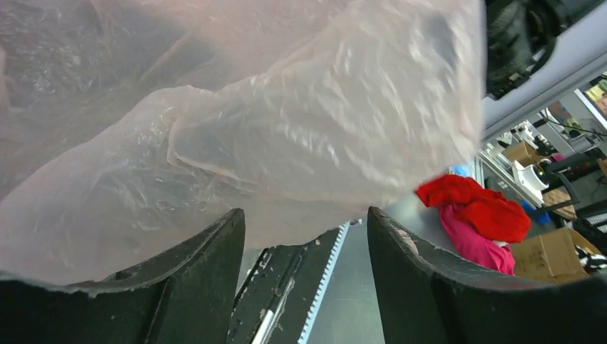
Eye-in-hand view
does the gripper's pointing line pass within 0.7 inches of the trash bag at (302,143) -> No.
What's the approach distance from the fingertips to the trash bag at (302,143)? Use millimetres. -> 13 millimetres more.
